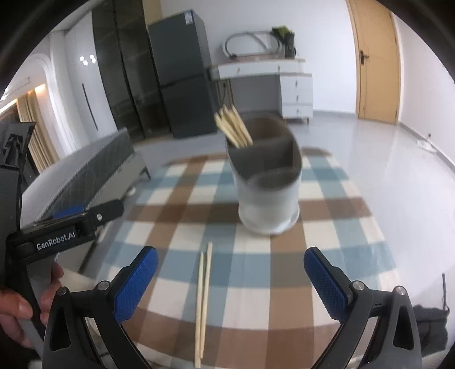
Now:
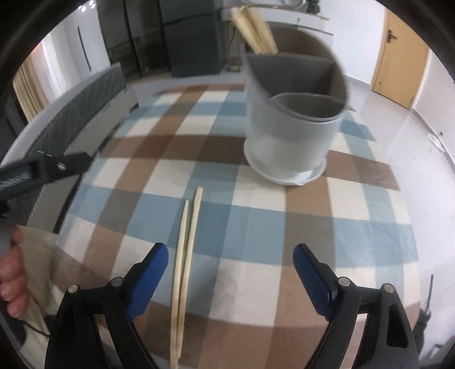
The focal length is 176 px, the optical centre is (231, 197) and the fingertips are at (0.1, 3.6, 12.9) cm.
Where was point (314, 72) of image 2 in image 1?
[279, 150]
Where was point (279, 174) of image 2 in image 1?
[265, 227]
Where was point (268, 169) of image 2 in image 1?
[257, 224]
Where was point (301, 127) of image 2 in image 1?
[270, 196]
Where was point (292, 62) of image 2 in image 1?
[261, 149]
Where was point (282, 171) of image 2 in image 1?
[266, 224]
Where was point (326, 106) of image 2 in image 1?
[287, 176]
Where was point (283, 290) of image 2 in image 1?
[272, 305]
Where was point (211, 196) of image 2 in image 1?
[219, 248]
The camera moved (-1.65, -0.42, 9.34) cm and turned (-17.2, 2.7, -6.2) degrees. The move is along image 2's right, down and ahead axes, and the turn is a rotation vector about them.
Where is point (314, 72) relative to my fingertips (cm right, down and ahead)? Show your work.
In image 1: (279, 150)
Lens distortion: too large to triangulate
Depth by eye ~ 13.8 cm
Right of the camera ~ 9.0 cm
Down from the camera ~ -13.5 cm
Offset = (right, down, depth) - fingertips = (9.0, -13.5, 13.8) - (0.1, 3.6, 12.9) = (8.9, -17.1, 0.9) cm
Between the fingers? no
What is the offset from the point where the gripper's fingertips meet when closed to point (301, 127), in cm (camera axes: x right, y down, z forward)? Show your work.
In image 1: (270, 196)
Lens distortion: too large to triangulate
Depth by eye ~ 13.2 cm
Right of the camera ~ 5.9 cm
Down from the camera ~ -5.9 cm
Offset = (right, down, depth) - fingertips = (5.9, -5.9, 13.2) - (0.1, 3.6, 12.9) = (5.8, -9.5, 0.3) cm
Between the fingers? no
